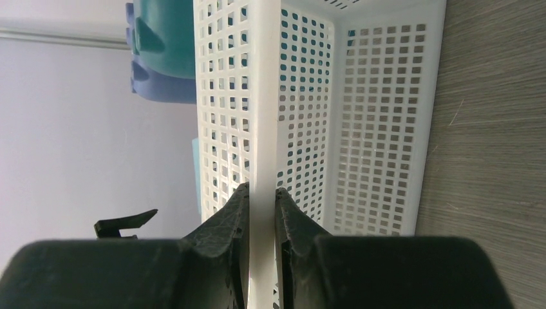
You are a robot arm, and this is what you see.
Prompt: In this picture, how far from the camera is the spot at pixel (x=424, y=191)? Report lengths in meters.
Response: 0.314 meters

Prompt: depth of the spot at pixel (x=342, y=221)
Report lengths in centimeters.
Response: 34.3 centimeters

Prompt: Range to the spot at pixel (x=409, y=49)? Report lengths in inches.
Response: 11.1 inches

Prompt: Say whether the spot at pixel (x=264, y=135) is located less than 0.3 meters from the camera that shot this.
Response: Yep

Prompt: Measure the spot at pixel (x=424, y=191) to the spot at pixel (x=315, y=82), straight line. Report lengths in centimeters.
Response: 17.6 centimeters

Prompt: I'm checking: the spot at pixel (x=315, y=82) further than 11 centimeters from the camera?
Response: Yep

